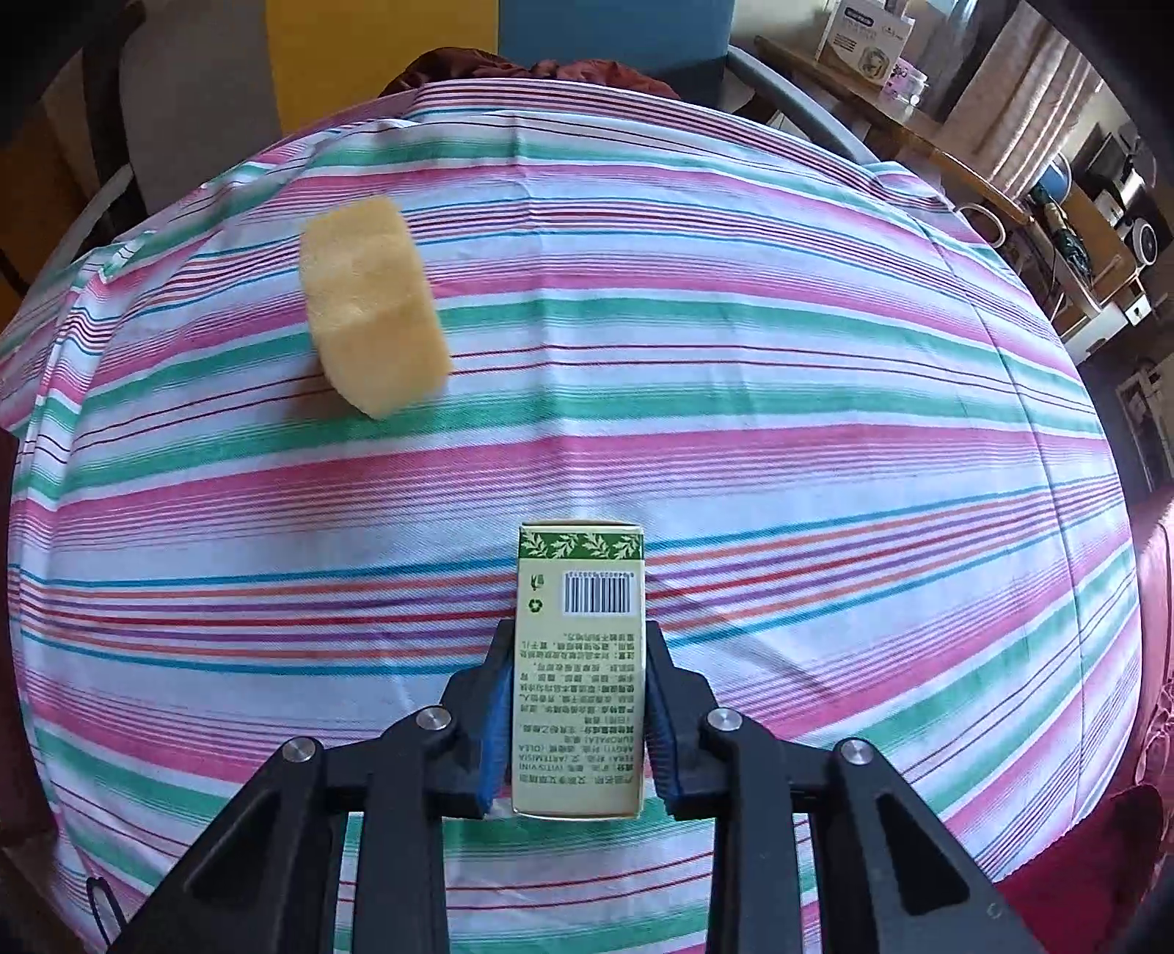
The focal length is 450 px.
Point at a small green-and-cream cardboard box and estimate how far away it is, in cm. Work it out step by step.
Position in the image: (580, 661)
Edge pixels: (513, 668), (645, 671)
Span in the image = sqrt((645 - 513)^2 + (671 - 668)^2) = 132 px
True span ≈ 2.9 cm
Depth = focal length * true span / span in the image = 450 * 2.9 / 132 = 9.9 cm
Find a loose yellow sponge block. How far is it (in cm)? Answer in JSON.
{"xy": [371, 305], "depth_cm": 10.1}
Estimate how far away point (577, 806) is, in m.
0.085
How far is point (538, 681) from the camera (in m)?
0.094
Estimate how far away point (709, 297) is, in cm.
17.7
